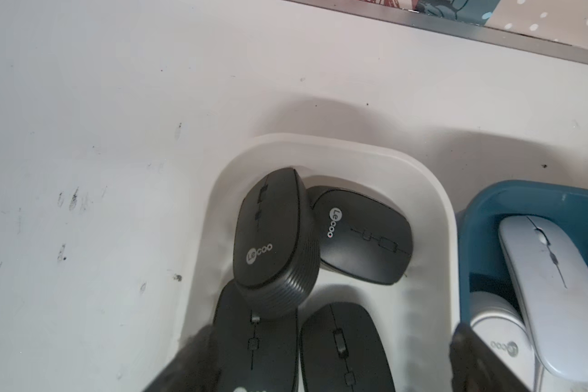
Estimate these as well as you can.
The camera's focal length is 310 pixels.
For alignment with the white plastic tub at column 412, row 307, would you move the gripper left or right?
right

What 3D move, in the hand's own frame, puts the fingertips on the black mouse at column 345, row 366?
Right 9 mm, down 116 mm, forward 62 mm.

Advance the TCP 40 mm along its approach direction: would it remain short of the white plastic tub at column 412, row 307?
Yes.

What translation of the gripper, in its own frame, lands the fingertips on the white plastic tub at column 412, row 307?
Right 60 mm, down 105 mm, forward 97 mm.

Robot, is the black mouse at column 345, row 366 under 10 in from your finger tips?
Yes.

